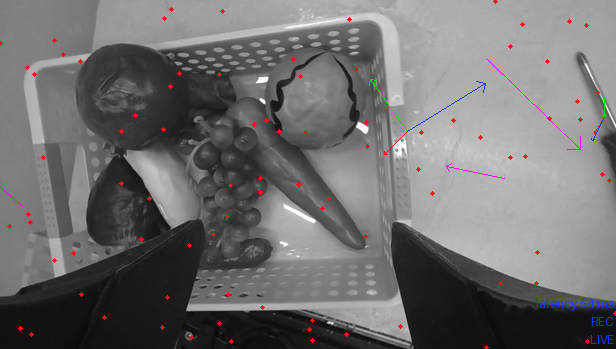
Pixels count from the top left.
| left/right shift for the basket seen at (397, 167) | right 6.7 cm |
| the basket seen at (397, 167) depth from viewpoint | 22.0 cm |
